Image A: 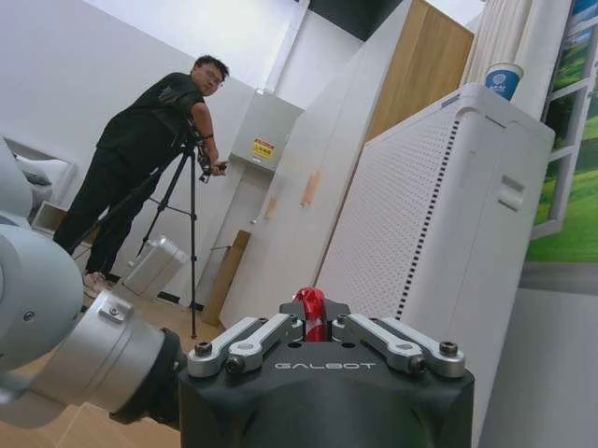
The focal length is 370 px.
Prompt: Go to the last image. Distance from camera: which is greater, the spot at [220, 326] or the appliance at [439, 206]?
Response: The spot at [220, 326] is the more distant one.

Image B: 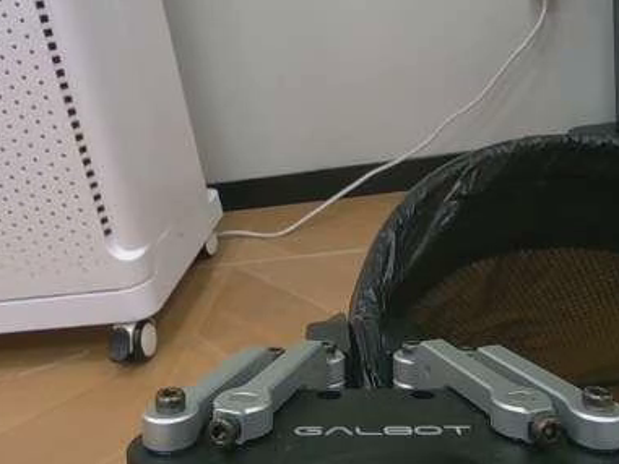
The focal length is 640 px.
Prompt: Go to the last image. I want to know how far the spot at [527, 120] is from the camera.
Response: Looks like 1.08 m.

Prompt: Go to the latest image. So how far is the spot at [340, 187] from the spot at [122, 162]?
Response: Around 0.53 m, point to point.

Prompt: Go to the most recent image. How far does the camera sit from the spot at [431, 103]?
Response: It's about 1.09 m away.

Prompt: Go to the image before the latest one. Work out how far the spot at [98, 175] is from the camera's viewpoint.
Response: Close to 2.17 m.

